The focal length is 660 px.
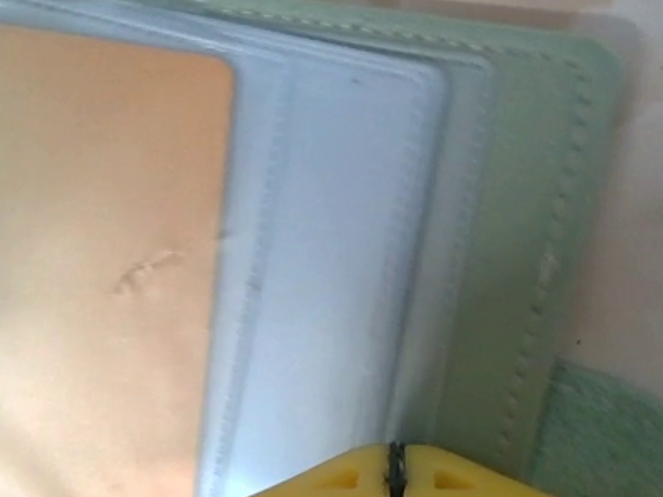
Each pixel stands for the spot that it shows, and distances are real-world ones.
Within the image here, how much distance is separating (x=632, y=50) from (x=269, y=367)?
0.07 m

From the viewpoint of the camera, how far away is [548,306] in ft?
0.27

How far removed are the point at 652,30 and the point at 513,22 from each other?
0.054 ft

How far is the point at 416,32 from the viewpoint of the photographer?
0.275 feet

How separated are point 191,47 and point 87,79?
18 millimetres

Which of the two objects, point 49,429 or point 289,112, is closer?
point 289,112

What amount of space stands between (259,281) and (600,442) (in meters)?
0.05

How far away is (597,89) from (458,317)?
0.112ft

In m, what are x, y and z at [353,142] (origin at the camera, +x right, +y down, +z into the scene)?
(0.003, -0.014, 0.088)

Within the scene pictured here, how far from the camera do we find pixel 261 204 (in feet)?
0.31

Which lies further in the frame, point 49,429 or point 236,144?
point 49,429

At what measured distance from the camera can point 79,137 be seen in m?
0.10

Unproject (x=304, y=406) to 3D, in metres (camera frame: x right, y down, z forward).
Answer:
(-0.004, 0.023, 0.098)

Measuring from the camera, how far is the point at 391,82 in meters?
0.09

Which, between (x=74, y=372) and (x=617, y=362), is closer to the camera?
(x=617, y=362)

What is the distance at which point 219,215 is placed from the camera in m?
0.10

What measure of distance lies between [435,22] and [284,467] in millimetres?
69

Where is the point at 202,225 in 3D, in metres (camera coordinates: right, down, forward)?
(-0.018, -0.003, 0.097)

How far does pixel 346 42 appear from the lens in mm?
87

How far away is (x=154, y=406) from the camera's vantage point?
107 mm

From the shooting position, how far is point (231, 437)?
0.340 feet
